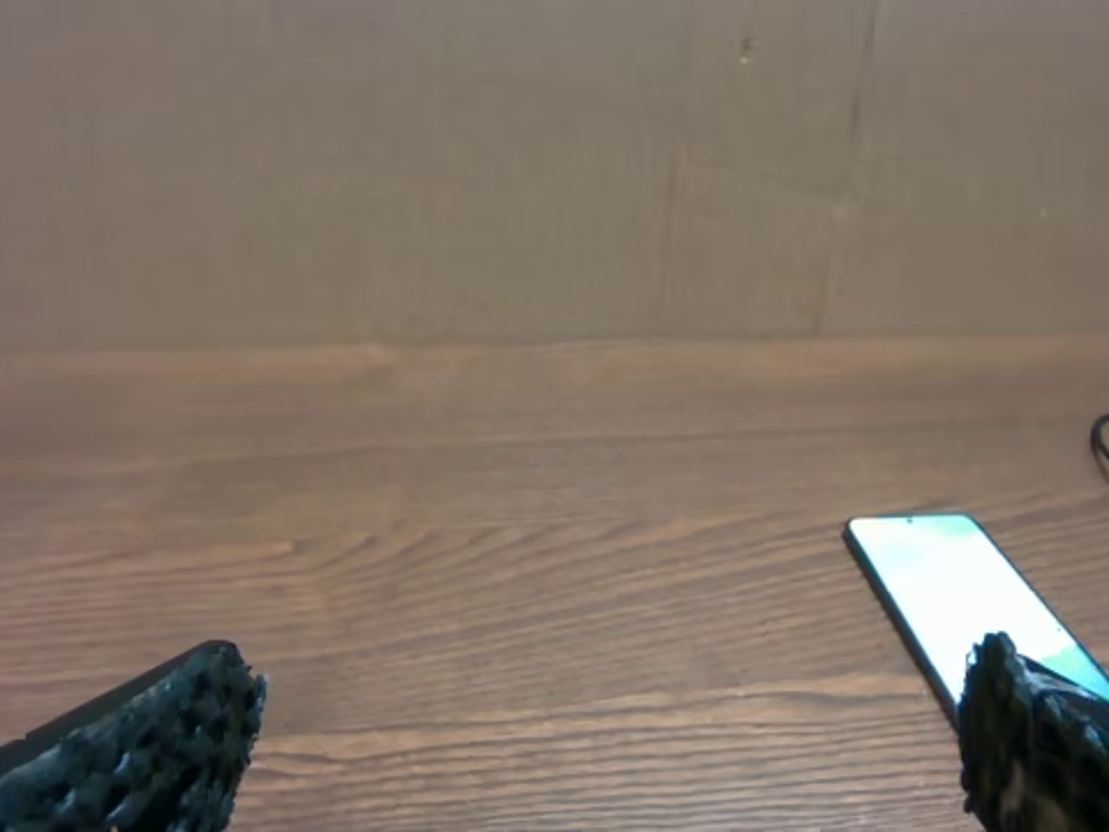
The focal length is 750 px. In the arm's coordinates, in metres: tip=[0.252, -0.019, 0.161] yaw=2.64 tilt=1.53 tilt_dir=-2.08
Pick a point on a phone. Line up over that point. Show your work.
Phone: pixel (957, 597)
Going straight down, the gripper lands: below the picture
Error right in the picture ≈ 0.176 m
Error up in the picture ≈ 0.209 m
Picture right, in the arm's axes = (cos(yaw), sin(yaw)) = (cos(2.64), sin(2.64)) = (-0.877, 0.481)
Picture up, in the arm's axes = (-sin(yaw), cos(yaw)) = (-0.481, -0.877)
Move = error right · picture right + error up · picture up = 0.176 · (-0.877, 0.481) + 0.209 · (-0.481, -0.877) = (-0.255, -0.099) m
Goal = tip + move = (0.252, -0.019) + (-0.255, -0.099) = (-0.003, -0.118) m
Length of the move = √((-0.255)² + (-0.099)²) = 0.274 m
Lined up before moving (within 0.02 m)? 0.274 ≥ 0.02, so no
